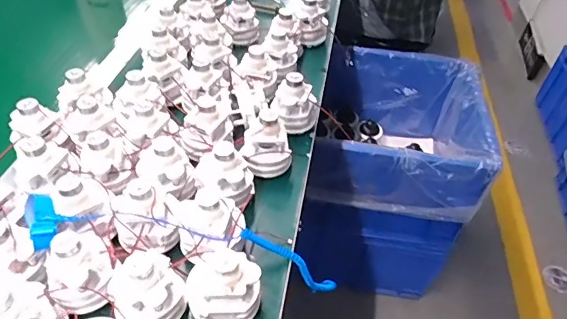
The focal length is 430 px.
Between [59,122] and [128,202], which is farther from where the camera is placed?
[59,122]

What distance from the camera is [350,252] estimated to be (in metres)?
1.166

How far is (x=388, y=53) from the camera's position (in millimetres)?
1191

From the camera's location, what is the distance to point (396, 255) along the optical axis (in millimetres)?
1168

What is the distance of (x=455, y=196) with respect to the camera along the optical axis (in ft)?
3.097

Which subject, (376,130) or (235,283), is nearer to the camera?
(235,283)

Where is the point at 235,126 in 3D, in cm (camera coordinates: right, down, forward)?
(-7.0, -4.7, 62.3)

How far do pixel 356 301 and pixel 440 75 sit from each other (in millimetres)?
717

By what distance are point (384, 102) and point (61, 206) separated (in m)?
1.031

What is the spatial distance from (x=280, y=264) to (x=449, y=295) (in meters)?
1.050

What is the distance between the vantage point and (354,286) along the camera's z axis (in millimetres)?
1277

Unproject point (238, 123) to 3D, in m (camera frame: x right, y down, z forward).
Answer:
(-0.064, -0.051, 0.614)

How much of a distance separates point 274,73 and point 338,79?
592 millimetres

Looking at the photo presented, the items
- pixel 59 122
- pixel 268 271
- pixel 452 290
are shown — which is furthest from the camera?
pixel 452 290

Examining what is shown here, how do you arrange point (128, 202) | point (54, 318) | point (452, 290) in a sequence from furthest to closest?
point (452, 290), point (128, 202), point (54, 318)

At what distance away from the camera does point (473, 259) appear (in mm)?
1369

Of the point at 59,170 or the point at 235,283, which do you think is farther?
the point at 59,170

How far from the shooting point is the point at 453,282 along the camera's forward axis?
4.461ft

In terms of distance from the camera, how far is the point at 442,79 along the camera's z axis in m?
1.228

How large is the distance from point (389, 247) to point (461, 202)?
25.5 centimetres

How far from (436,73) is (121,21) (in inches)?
33.41

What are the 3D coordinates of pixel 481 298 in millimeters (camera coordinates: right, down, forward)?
(621, 436, 1356)

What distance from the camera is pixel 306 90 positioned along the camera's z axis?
0.621 m
